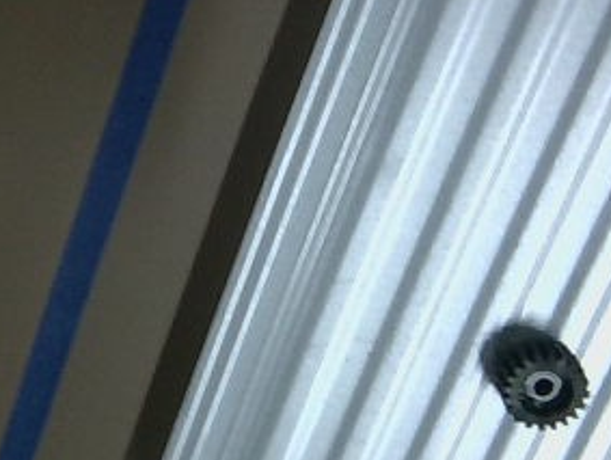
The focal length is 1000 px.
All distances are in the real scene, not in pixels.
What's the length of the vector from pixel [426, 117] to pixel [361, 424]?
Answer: 84mm.
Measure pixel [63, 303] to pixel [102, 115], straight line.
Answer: 52mm.
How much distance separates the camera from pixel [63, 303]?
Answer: 260mm.
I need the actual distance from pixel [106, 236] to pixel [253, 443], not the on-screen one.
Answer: 70mm.
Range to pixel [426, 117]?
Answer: 250mm.
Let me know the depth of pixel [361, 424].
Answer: 273mm.
